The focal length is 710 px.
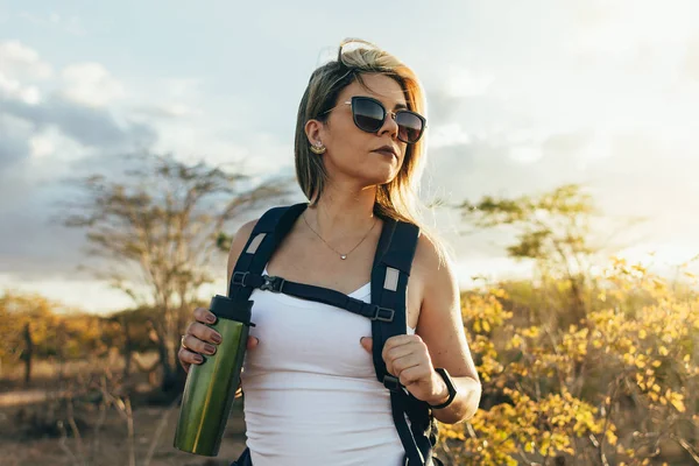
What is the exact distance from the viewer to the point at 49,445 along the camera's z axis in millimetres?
11211

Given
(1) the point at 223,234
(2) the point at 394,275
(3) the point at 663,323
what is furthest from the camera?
(1) the point at 223,234

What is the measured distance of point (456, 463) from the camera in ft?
14.4

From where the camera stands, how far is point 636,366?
4.23 metres

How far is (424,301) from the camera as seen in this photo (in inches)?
74.4

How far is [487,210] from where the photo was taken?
16172 millimetres

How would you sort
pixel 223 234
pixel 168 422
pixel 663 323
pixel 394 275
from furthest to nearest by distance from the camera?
1. pixel 223 234
2. pixel 168 422
3. pixel 663 323
4. pixel 394 275

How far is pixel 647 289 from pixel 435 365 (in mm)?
2700

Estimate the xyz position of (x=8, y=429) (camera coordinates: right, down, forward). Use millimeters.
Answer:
(-5943, 3424, 12430)

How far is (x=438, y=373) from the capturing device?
1.72m

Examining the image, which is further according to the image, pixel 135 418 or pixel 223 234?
pixel 223 234

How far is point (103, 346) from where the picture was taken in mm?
20062

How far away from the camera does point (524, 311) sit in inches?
393

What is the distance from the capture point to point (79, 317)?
2208cm

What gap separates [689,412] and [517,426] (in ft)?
6.47

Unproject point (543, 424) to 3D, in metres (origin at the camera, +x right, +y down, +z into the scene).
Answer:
(1.27, 1.26, 4.67)

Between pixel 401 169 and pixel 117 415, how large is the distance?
43.4 feet

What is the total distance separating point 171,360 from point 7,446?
24.6 ft

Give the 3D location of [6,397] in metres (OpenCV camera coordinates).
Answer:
(-7.96, 3.82, 16.53)

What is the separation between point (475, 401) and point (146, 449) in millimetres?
9962

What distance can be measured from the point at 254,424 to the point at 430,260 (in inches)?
24.9

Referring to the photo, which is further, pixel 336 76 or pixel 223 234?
pixel 223 234
